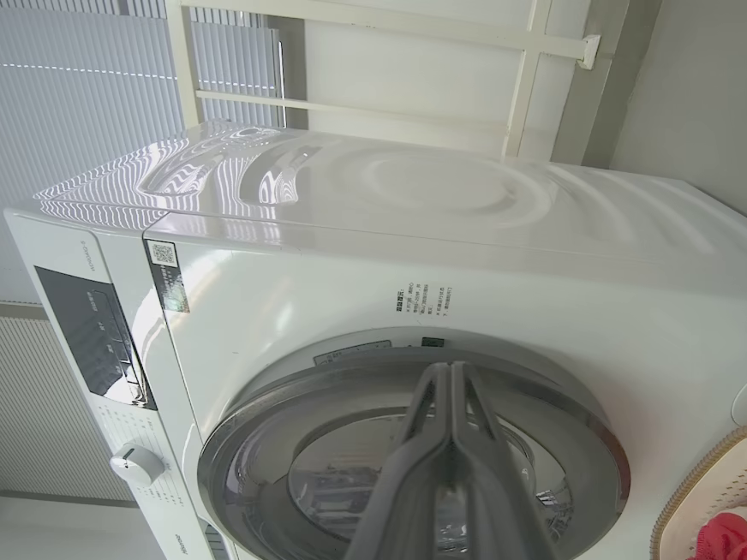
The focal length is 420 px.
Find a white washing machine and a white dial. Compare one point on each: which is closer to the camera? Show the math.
White washing machine: at (268, 266), depth ≈ 36.7 cm
White dial: at (134, 463), depth ≈ 50.1 cm
Depths: 36.7 < 50.1
Closer to the camera: white washing machine
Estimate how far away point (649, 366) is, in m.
0.42
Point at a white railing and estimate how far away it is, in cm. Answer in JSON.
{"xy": [527, 39], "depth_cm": 102.3}
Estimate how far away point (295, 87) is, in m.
1.15
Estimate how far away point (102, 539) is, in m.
1.85
